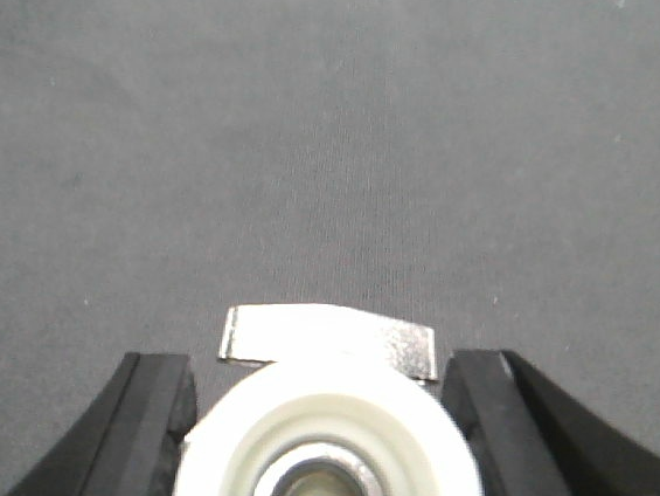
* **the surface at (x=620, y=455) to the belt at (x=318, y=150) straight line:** 0.427 m
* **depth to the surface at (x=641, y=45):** 0.571 m
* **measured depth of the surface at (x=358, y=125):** 0.508 m
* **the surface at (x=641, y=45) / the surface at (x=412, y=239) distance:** 0.339 m
